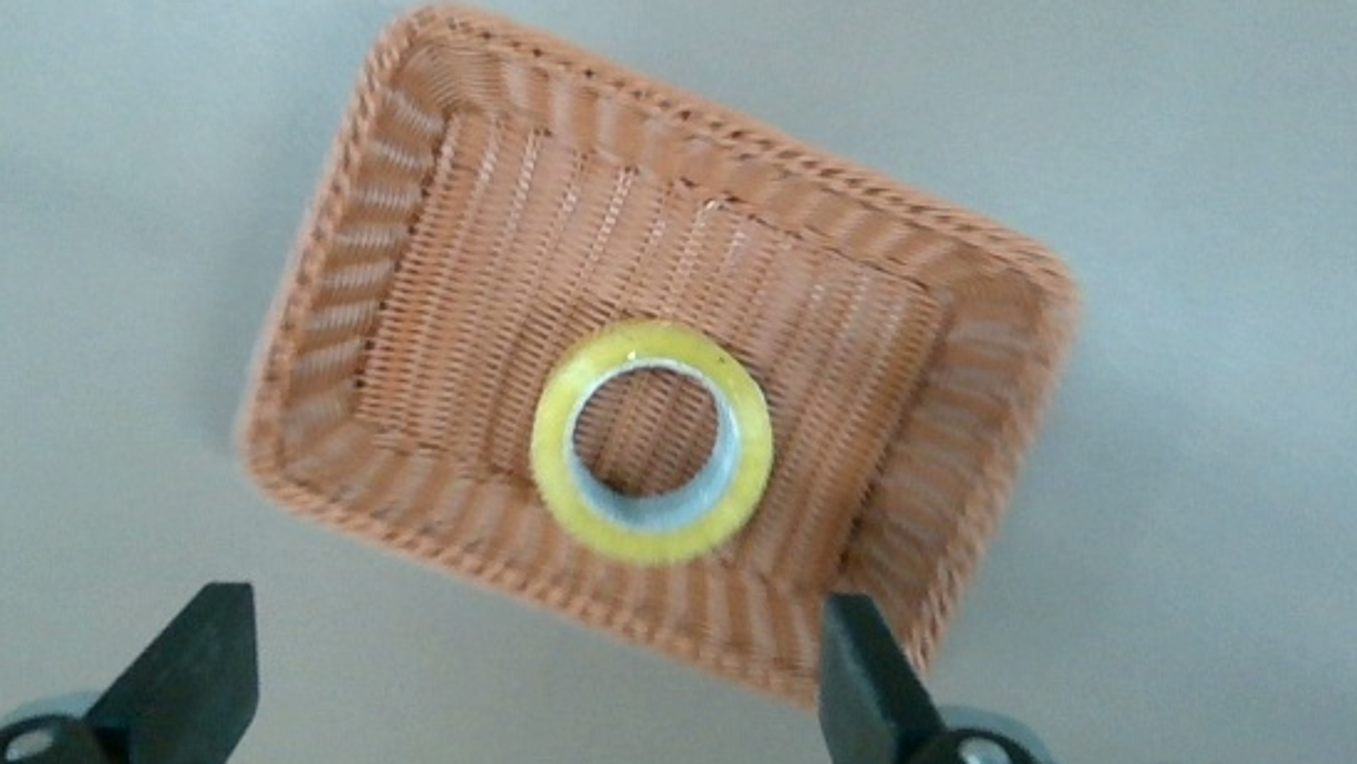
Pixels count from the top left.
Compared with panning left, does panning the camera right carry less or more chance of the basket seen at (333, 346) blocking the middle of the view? less
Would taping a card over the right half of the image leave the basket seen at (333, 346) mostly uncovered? yes
